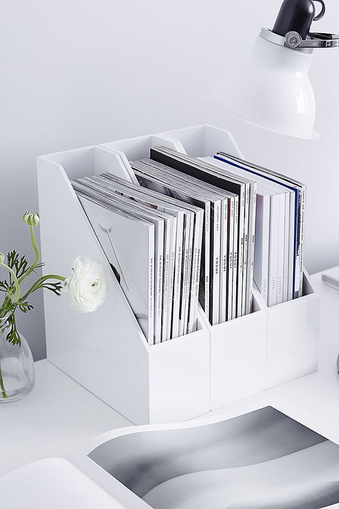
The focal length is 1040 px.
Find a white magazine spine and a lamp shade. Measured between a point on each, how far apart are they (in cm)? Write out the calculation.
White magazine spine: at (244, 249), depth ≈ 153.2 cm
Lamp shade: at (271, 90), depth ≈ 138.6 cm
Offset in the image plane ≈ 21.2 cm
Depth offset = 153.2 − 138.6 = 14.6 cm
Total distance = √(offset in the image plane² + depth offset²) = √(21.2² + 14.6²) = 25.7 cm
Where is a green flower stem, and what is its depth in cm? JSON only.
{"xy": [35, 253], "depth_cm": 152.0}
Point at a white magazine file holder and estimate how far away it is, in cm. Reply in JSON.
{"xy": [116, 327], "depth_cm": 150.7}
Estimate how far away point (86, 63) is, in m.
1.73
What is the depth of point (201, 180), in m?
1.57
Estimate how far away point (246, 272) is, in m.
1.55
